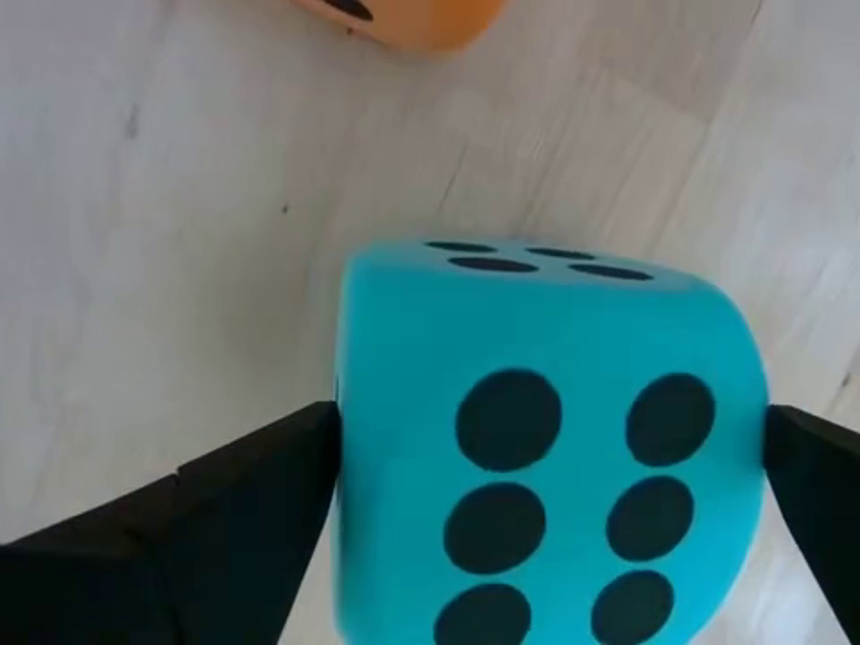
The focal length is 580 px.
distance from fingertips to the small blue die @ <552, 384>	1.5 cm.
